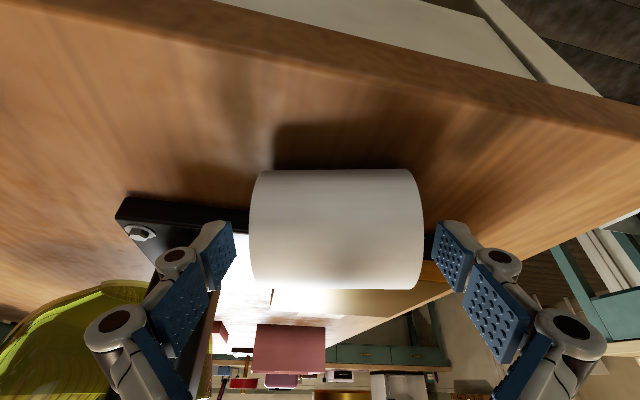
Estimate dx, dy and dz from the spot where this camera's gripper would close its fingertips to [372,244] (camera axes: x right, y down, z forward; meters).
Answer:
(0.017, 0.000, -0.021)

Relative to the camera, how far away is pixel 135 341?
0.073 metres

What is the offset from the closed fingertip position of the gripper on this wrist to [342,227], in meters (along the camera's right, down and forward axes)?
(0.004, -0.008, -0.021)

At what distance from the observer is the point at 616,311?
1.016m

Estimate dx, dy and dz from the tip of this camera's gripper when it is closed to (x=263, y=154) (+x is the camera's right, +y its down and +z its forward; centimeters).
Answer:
(-4.0, -4.7, 1.1)

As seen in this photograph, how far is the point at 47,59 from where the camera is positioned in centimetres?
10.7

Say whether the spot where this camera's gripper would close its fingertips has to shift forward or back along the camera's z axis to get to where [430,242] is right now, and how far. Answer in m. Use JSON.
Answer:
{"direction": "forward", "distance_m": 0.078}

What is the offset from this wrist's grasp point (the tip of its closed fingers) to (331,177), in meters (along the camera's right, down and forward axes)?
(-0.001, -0.032, -0.006)

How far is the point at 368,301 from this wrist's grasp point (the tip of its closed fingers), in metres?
0.152

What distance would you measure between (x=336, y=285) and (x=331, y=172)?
0.193ft

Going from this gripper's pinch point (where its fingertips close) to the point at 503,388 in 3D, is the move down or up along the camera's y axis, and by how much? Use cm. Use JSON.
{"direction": "down", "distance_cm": 2.3}

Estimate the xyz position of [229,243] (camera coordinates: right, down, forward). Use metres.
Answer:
(-0.047, 0.023, 0.134)

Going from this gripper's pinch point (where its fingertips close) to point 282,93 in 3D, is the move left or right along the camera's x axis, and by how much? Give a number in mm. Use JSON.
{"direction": "left", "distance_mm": 24}

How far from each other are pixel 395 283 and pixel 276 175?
82 millimetres

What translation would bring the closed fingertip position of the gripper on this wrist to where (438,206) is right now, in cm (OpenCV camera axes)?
(8.1, -1.5, 5.1)

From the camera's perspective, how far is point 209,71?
0.360ft

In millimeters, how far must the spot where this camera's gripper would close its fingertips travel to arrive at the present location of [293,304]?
167

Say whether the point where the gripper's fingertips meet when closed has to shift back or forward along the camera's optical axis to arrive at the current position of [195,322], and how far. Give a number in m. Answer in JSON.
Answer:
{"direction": "back", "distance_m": 0.037}

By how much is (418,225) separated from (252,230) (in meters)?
0.076

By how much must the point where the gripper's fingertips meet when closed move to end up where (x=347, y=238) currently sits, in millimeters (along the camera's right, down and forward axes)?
(6, -3, -21)
